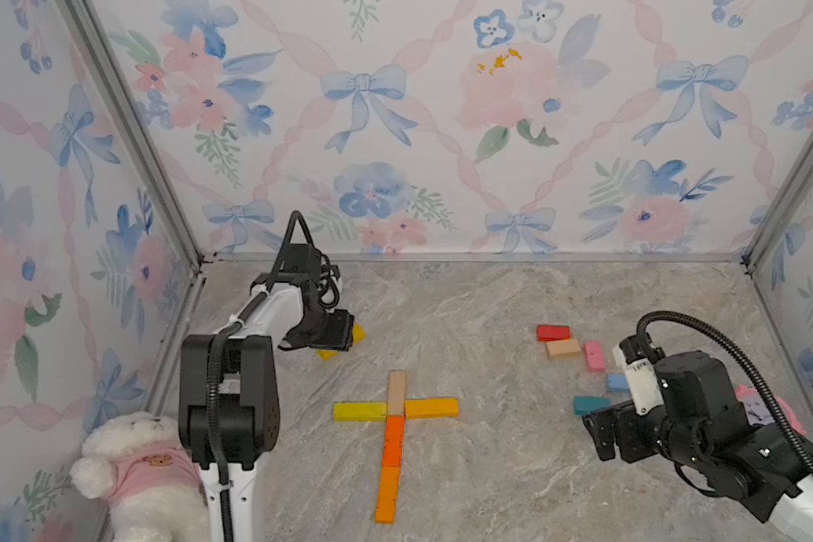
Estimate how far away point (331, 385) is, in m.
1.034
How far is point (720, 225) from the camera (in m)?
1.210
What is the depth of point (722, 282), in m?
1.192
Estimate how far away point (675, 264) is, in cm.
122.0
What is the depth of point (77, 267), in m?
0.869
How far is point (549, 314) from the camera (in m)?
1.134
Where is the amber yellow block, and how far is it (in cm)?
(413, 409), 98.9 cm
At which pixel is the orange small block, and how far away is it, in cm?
(387, 501), 89.6 cm
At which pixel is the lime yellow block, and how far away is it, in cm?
(339, 411), 98.3 cm
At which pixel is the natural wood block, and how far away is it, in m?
(397, 386), 1.017 m
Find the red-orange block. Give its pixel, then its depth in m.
(393, 438), 0.967 m
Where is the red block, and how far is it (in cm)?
(545, 332), 111.1 cm
